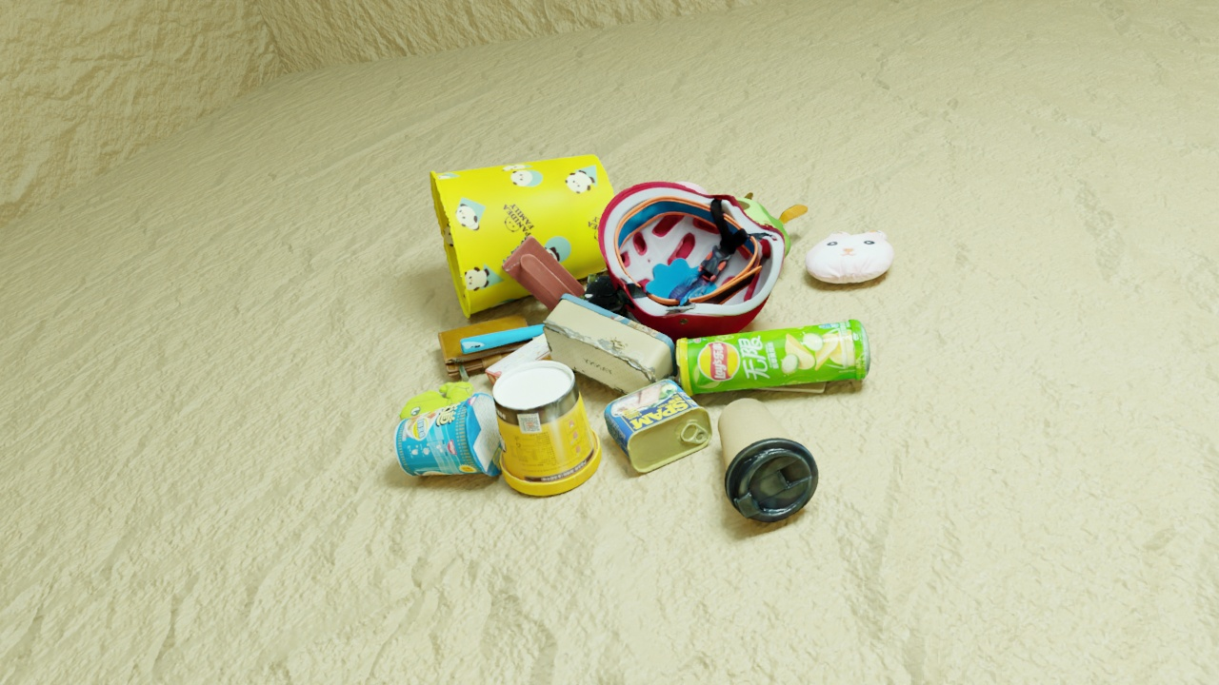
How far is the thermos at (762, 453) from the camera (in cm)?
90.0
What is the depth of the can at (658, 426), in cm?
100.2
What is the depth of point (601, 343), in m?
1.064
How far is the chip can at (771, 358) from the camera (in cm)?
103.4
